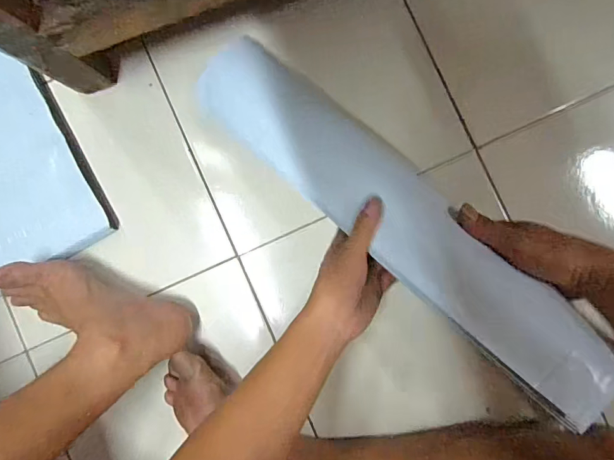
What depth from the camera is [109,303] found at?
45.2 centimetres

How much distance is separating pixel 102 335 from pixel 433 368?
35.9 centimetres

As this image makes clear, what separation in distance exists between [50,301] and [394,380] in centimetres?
40.3

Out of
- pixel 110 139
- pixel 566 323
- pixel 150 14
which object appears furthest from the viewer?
pixel 110 139

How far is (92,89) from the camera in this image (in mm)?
506

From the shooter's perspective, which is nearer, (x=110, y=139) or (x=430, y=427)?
(x=430, y=427)

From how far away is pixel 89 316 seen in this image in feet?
1.449

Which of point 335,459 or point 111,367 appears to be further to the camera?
point 335,459

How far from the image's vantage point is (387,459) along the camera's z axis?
1.506 ft

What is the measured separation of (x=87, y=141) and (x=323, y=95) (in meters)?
0.297

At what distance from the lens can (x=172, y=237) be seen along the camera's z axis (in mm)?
506

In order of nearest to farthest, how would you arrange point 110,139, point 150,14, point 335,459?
point 150,14, point 335,459, point 110,139

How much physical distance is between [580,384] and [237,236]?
35.9cm

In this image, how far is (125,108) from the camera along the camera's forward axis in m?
0.507

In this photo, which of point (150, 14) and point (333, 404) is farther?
point (333, 404)

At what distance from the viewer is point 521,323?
0.360 metres

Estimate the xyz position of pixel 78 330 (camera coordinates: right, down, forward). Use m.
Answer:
(-0.244, 0.108, 0.438)

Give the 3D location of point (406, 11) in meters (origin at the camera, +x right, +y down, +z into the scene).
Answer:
(0.112, -0.247, 0.480)

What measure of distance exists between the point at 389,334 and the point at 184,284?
0.817 ft

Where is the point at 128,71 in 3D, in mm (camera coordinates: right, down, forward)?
(-223, -197, 512)

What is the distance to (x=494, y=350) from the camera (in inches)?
13.74

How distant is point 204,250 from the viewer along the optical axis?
1.657 ft
